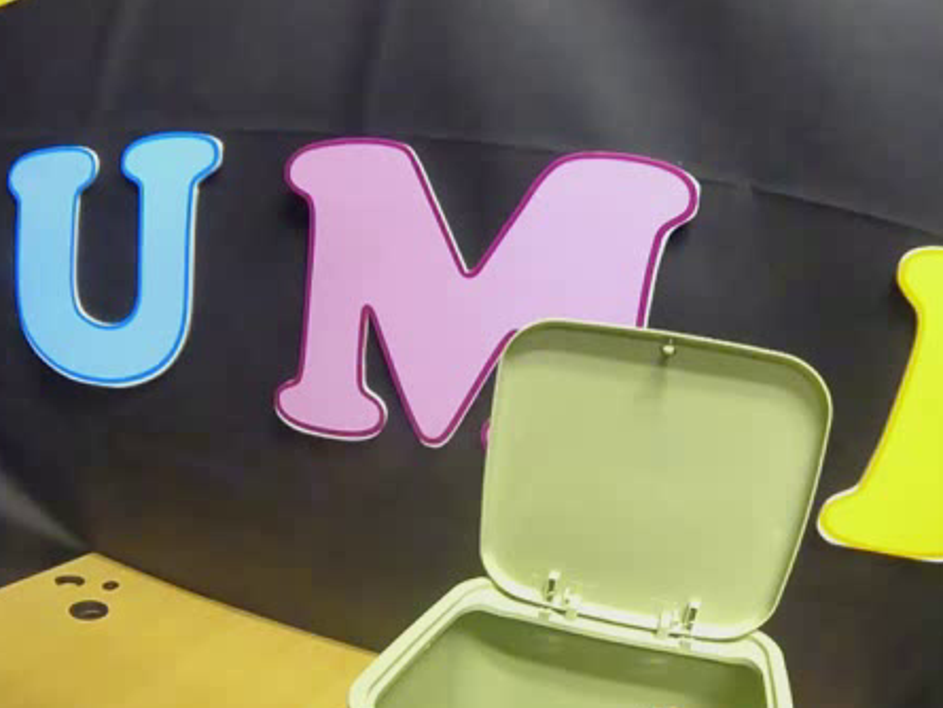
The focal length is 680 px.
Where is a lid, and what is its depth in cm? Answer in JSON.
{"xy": [660, 422], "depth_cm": 36.5}
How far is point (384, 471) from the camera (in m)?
0.616
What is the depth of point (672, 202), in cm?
46.8
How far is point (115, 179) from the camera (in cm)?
55.8
